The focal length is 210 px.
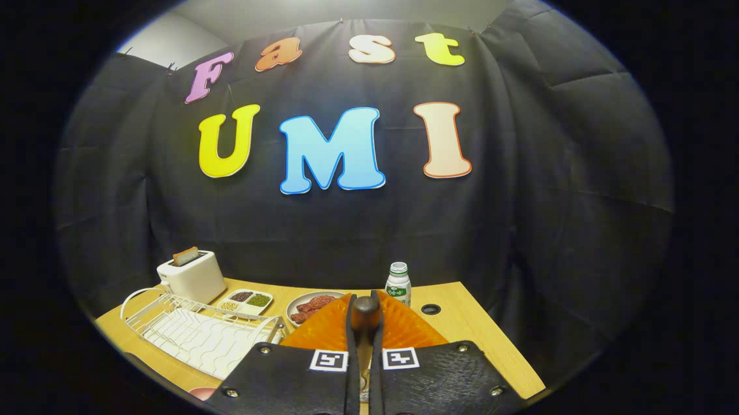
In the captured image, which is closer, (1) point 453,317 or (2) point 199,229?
(1) point 453,317

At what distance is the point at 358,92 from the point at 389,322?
757 millimetres

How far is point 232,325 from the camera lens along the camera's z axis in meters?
0.388

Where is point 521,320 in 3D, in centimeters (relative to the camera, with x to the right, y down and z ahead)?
(57.7, 48.7, 53.7)

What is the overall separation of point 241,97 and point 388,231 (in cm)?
83.4

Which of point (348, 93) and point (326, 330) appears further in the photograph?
point (348, 93)

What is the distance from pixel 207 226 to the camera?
663 mm

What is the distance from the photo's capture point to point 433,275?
0.669 meters

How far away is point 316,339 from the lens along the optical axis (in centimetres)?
7.6

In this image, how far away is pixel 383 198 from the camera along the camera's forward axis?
2.148 ft

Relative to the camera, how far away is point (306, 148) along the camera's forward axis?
65.1 centimetres

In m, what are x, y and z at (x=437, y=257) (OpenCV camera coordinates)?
(0.226, 0.188, 0.664)

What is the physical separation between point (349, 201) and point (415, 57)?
0.699 meters

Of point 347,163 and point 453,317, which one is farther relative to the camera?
point 347,163

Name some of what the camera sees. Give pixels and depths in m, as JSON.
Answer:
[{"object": "spoon", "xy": [365, 314], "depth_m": 0.085}, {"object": "orange plate", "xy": [328, 330], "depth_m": 0.085}]

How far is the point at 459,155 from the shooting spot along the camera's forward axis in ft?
2.084

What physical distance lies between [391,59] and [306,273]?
964 mm

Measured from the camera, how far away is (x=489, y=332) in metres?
0.361
